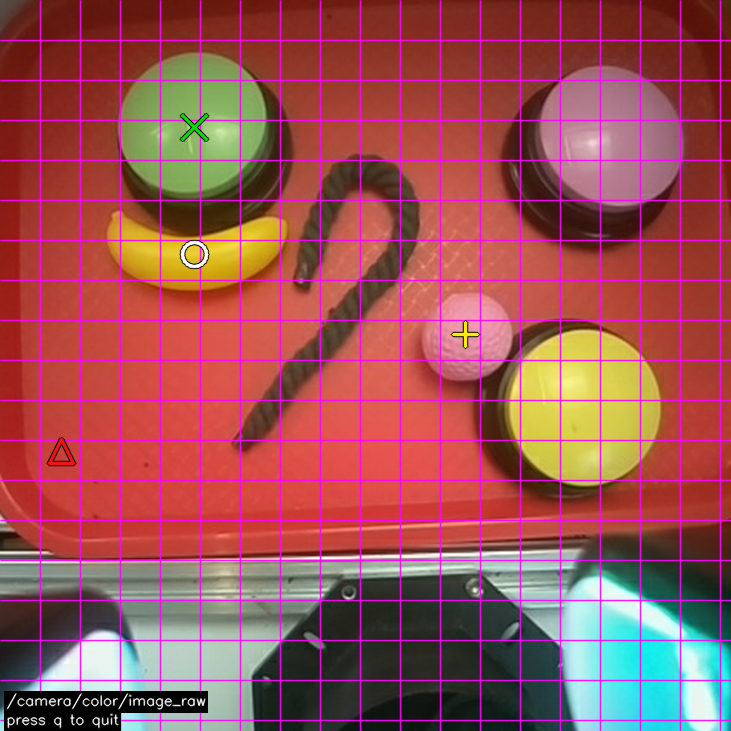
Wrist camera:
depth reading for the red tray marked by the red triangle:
0.285 meters.
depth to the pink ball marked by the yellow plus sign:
0.254 meters.
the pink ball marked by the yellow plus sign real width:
0.043 meters.
